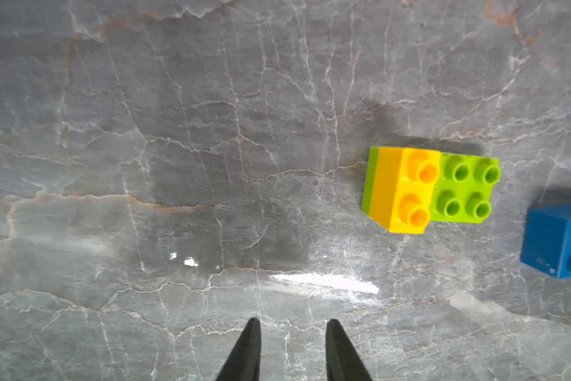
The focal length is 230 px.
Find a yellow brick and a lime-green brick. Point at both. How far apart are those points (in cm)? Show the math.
Yellow brick: pixel (408, 167), depth ≈ 9.0 cm
Lime-green brick: pixel (470, 174), depth ≈ 10.6 cm
Difference across the image ≈ 3.7 cm
Depth difference = 10.6 − 9.0 = 1.6 cm
Straight-line distance = √(difference across the image² + depth difference²) = √(3.7² + 1.6²) = 4.0 cm
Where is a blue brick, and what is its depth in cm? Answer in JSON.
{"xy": [554, 254], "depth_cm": 12.1}
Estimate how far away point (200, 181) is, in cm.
10.7
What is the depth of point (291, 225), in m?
0.117
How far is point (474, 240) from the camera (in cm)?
13.2
